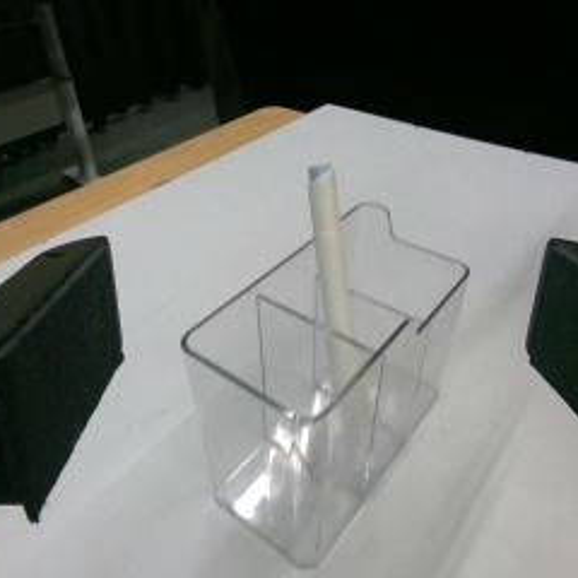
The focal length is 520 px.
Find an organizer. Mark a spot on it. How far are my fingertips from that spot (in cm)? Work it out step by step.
Where the fingertips would meet: at (309, 266), depth ≈ 10.8 cm
Organizer: at (307, 434), depth ≈ 16.4 cm
Ahead = object depth − fingertip depth = 16.4 − 10.8 = 5.6 cm
Right of the fingertips ≈ 0.2 cm
Down from the fingertips ≈ 5.0 cm
Distance = √(ahead² + right² + down²) = √(5.6² + 0.2² + 5.0²) = 7.5 cm
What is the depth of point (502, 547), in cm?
22.7
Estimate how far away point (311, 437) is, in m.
0.165
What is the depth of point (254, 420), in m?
0.178
